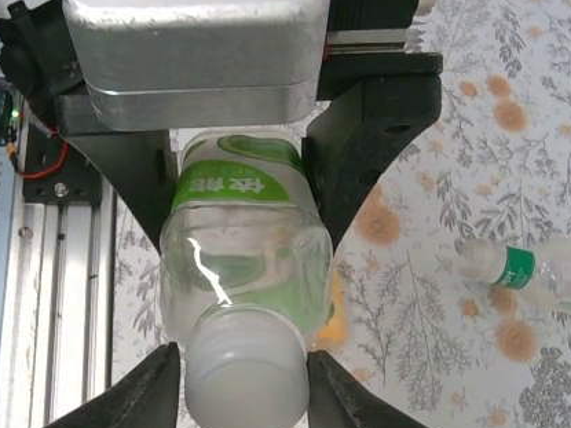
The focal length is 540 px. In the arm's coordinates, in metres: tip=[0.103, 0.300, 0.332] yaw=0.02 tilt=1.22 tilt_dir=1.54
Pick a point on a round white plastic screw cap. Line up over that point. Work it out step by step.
Round white plastic screw cap: at (242, 376)
Going straight down, the gripper lands at: (241, 360)
Gap right in the image ≈ -0.001 m
Gap up in the image ≈ -0.007 m
Image right, in the arm's axes = (cos(yaw), sin(yaw)) = (cos(0.02), sin(0.02)) = (1.000, 0.020)
Image up, in the arm's axes = (-sin(yaw), cos(yaw)) = (-0.020, 1.000)
Move = gap right * image right + gap up * image up = -0.001 * (1.000, 0.020) + (-0.007) * (-0.020, 1.000) = (-0.001, -0.007) m
Goal = tip + move = (0.103, 0.300) + (-0.001, -0.007) = (0.102, 0.293) m
Length of the move = sqrt((-0.001)^2 + (-0.007)^2) = 0.007 m
Lined up already (within 0.02 m)? 0.007 < 0.02, so yes
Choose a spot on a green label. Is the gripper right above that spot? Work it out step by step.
Green label: at (234, 180)
Going straight down, the gripper lands at: (241, 360)
Gap right in the image ≈ -0.001 m
Gap up in the image ≈ 0.067 m
Image right, in the arm's axes = (cos(yaw), sin(yaw)) = (cos(0.02), sin(0.02)) = (1.000, 0.020)
Image up, in the arm's axes = (-sin(yaw), cos(yaw)) = (-0.020, 1.000)
Move = gap right * image right + gap up * image up = -0.001 * (1.000, 0.020) + 0.067 * (-0.020, 1.000) = (-0.002, 0.067) m
Goal = tip + move = (0.103, 0.300) + (-0.002, 0.067) = (0.101, 0.367) m
Length of the move = sqrt((-0.002)^2 + 0.067^2) = 0.067 m
Lined up (within 0.02 m)? 0.067 >= 0.02, so no
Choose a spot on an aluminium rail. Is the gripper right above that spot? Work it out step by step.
Aluminium rail: at (37, 293)
Going straight down, the gripper lands at: (241, 360)
Gap right in the image ≈ -0.140 m
Gap up in the image ≈ 0.128 m
Image right, in the arm's axes = (cos(yaw), sin(yaw)) = (cos(0.02), sin(0.02)) = (1.000, 0.020)
Image up, in the arm's axes = (-sin(yaw), cos(yaw)) = (-0.020, 1.000)
Move = gap right * image right + gap up * image up = -0.140 * (1.000, 0.020) + 0.128 * (-0.020, 1.000) = (-0.143, 0.125) m
Goal = tip + move = (0.103, 0.300) + (-0.143, 0.125) = (-0.040, 0.425) m
Length of the move = sqrt((-0.143)^2 + 0.125^2) = 0.190 m
Lined up (within 0.02 m)? 0.190 >= 0.02, so no
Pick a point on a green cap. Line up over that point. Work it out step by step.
Green cap: at (516, 267)
Going straight down, the gripper lands at: (241, 360)
Gap right in the image ≈ 0.284 m
Gap up in the image ≈ 0.155 m
Image right, in the arm's axes = (cos(yaw), sin(yaw)) = (cos(0.02), sin(0.02)) = (1.000, 0.020)
Image up, in the arm's axes = (-sin(yaw), cos(yaw)) = (-0.020, 1.000)
Move = gap right * image right + gap up * image up = 0.284 * (1.000, 0.020) + 0.155 * (-0.020, 1.000) = (0.281, 0.161) m
Goal = tip + move = (0.103, 0.300) + (0.281, 0.161) = (0.384, 0.461) m
Length of the move = sqrt(0.281^2 + 0.161^2) = 0.324 m
Lined up already (within 0.02 m)? 0.324 >= 0.02, so no
